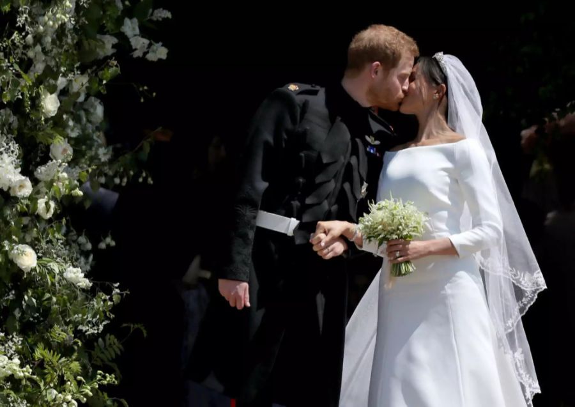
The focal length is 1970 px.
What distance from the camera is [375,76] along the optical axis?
9000 mm

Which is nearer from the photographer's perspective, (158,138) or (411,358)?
(411,358)

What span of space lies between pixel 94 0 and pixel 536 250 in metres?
4.46

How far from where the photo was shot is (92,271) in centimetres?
1105

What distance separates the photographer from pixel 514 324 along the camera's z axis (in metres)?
9.06

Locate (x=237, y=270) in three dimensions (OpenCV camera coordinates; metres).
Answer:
(-0.21, 0.28, 8.32)

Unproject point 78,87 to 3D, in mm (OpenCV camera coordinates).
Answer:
(-932, -518, 8797)

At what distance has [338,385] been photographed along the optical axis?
8.66 m

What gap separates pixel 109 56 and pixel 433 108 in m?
1.86

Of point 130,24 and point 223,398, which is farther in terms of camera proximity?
point 223,398

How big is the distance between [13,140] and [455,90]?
2.17 metres

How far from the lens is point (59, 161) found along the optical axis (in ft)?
27.4

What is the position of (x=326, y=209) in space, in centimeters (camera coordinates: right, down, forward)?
(17, 3, 866)

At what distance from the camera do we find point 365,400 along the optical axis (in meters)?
9.32

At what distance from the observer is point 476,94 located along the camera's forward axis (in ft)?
30.4

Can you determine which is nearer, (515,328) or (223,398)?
(515,328)

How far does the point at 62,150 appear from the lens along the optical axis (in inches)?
330

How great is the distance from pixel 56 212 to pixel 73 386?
2.60 feet

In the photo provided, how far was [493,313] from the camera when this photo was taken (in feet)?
29.7

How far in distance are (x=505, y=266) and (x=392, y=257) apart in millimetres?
827

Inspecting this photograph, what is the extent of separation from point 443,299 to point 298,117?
103cm
